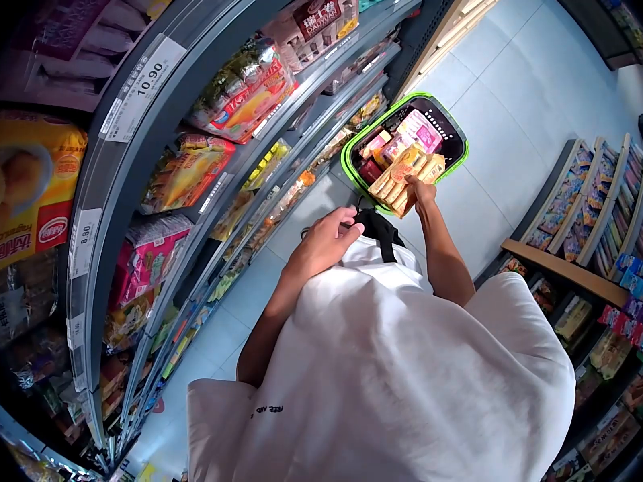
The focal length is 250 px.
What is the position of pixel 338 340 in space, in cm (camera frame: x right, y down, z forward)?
(2.0, 11.8, 27.8)

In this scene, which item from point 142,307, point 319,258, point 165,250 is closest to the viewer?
point 319,258

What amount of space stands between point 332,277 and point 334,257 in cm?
3.0

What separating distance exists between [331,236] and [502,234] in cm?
160.5

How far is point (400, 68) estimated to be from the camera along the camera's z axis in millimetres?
792

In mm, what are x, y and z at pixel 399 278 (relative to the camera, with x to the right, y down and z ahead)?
(118, 57, 361)

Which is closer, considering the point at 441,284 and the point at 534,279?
the point at 441,284

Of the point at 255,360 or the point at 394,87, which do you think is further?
the point at 394,87

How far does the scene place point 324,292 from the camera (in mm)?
348

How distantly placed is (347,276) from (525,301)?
241 millimetres

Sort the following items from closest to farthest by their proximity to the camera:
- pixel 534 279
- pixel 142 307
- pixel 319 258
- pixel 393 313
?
pixel 393 313
pixel 319 258
pixel 142 307
pixel 534 279

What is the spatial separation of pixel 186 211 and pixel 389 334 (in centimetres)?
46.7

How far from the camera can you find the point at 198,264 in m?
0.79

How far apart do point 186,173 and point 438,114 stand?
101.2 centimetres

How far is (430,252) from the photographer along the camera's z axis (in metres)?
0.47

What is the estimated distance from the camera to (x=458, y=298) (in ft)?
1.25

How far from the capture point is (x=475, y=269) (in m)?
1.51

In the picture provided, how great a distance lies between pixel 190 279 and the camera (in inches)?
32.18

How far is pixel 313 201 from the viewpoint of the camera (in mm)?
1450

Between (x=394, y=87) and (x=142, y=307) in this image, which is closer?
(x=142, y=307)

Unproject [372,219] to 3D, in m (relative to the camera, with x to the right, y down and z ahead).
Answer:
(0.129, -0.055, 0.623)

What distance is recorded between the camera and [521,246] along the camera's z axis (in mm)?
1217

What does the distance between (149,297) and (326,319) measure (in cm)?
47.0
